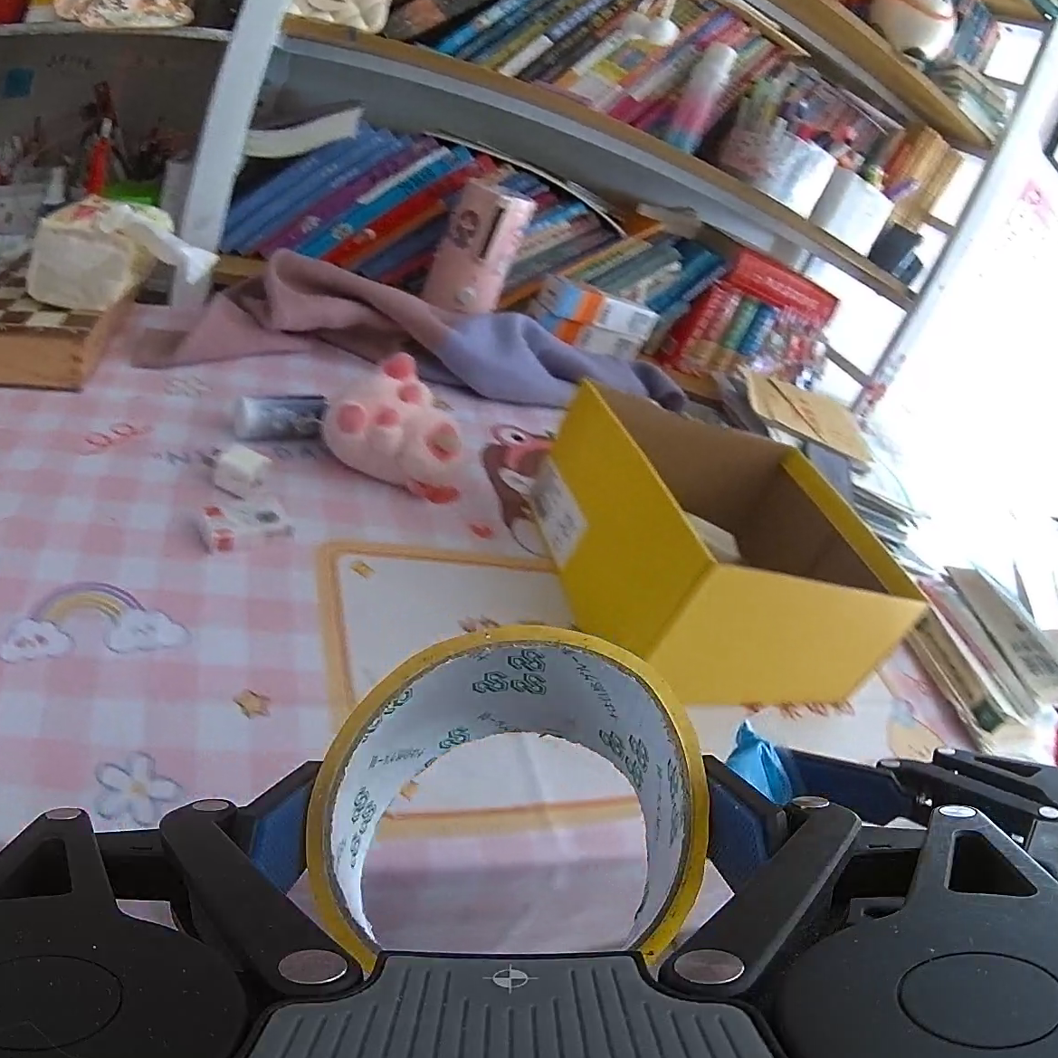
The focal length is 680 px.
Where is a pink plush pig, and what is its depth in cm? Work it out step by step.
Location: (387, 432)
Opposite edges: (358, 470), (444, 413)
Size in the image = sqrt((444 - 358)**2 + (470 - 413)**2) = 103 px
Actual size ~ 7.4 cm
Distance = focal length * actual size / size in the image = 680 * 7.4 / 103 = 48.9 cm
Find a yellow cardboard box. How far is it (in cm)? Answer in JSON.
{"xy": [815, 607], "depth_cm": 39.8}
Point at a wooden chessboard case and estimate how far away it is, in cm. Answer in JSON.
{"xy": [5, 338], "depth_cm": 38.5}
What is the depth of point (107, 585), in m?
0.329
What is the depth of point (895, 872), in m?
0.081
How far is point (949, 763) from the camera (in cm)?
19.1
